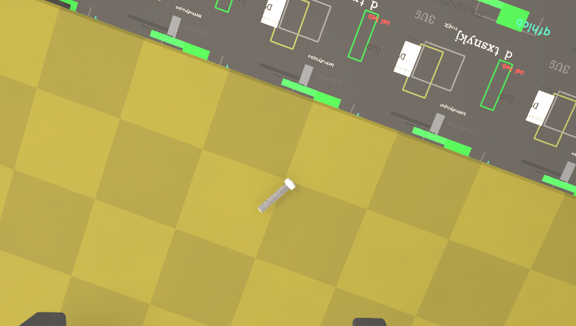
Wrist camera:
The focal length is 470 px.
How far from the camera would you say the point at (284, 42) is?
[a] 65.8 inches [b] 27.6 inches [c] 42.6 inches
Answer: c
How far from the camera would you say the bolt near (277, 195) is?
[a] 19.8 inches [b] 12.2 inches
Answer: b
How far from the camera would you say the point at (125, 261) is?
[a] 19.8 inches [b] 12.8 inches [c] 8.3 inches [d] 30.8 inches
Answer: b
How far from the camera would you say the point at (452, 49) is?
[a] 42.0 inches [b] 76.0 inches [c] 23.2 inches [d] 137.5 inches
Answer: a
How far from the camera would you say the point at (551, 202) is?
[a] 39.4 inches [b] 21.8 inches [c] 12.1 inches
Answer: c
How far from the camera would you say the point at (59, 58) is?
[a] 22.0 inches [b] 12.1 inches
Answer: b
